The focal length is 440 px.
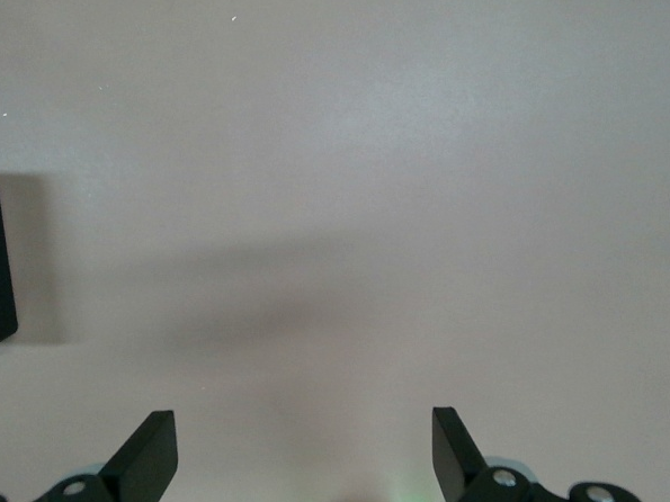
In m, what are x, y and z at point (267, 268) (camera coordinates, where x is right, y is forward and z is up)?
(-0.096, 0.618, -0.025)

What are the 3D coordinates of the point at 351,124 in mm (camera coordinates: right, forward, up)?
(22, 579, 167)

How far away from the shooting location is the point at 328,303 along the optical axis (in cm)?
62.5

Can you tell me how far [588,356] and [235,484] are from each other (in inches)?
22.64

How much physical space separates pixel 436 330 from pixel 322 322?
0.541 feet

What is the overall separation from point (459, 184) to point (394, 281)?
161mm

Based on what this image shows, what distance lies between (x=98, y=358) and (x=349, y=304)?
1.277 feet

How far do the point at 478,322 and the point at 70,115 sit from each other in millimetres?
632

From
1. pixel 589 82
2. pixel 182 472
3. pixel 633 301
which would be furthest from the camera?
pixel 182 472

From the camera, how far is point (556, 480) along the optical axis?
0.67 m

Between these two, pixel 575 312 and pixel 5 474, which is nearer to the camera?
pixel 575 312

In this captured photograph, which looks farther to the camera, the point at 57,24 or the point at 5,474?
the point at 5,474

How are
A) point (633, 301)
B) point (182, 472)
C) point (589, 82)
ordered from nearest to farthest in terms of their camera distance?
point (589, 82)
point (633, 301)
point (182, 472)

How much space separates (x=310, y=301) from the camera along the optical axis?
2.051 feet

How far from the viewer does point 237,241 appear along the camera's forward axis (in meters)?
0.61

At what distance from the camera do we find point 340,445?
2.189 feet

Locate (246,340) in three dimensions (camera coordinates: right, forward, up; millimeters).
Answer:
(-131, 639, -132)

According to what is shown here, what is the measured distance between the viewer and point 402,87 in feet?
1.86

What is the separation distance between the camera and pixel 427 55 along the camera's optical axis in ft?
1.84

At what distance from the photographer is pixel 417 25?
0.55m

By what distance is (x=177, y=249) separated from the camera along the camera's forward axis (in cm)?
61.7

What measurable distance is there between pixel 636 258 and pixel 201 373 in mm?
646

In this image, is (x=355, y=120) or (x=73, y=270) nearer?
(x=355, y=120)
